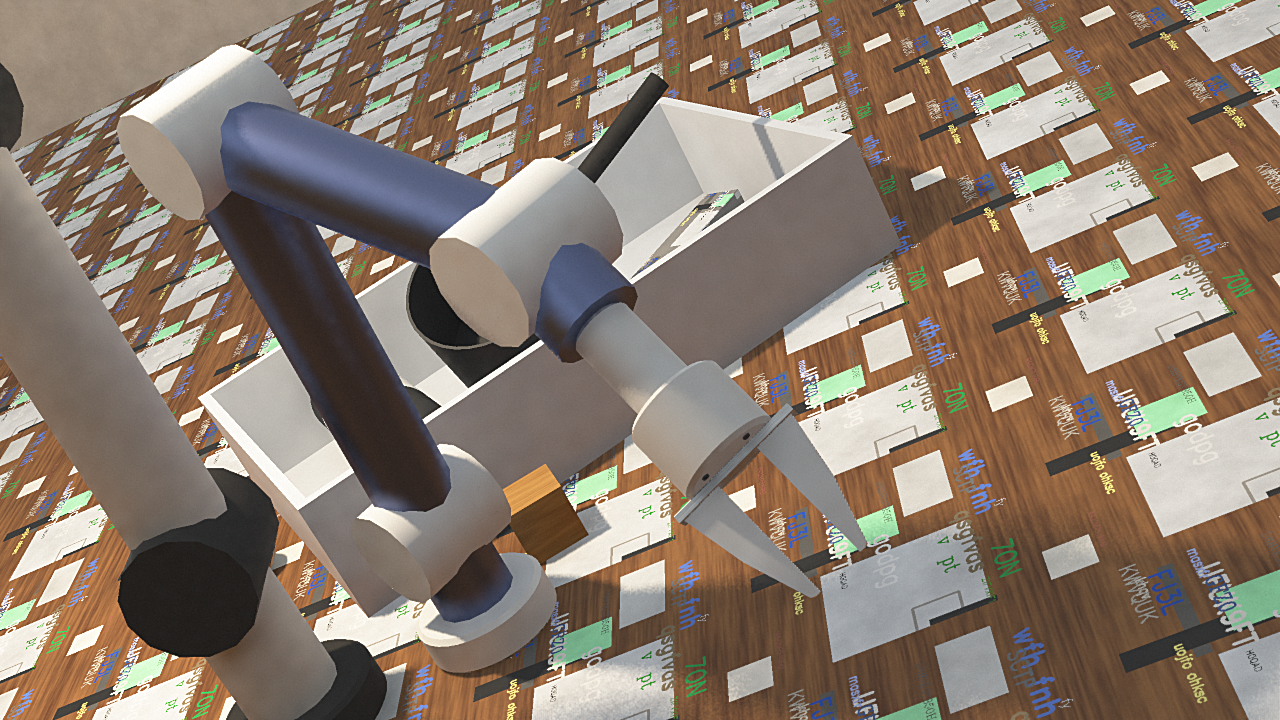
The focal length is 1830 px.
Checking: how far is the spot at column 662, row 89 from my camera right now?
1.7 metres.

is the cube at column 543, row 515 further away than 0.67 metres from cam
Yes.

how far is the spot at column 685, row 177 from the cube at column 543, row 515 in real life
0.6 metres.

